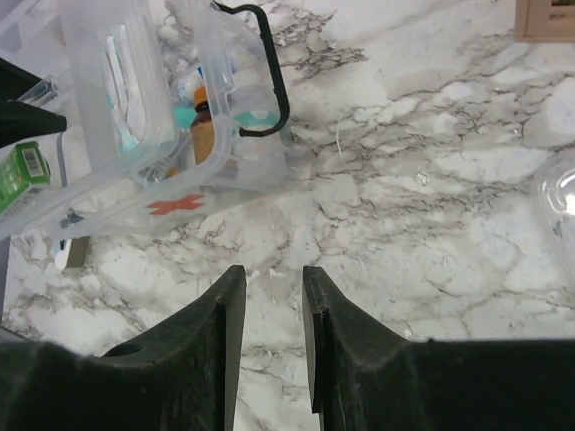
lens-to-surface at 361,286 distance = 33.1 cm
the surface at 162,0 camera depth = 47.0 cm
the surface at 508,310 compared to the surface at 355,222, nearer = the surface at 508,310
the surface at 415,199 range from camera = 31.3 cm
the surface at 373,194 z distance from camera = 33.0 cm
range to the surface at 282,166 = 34.9 cm
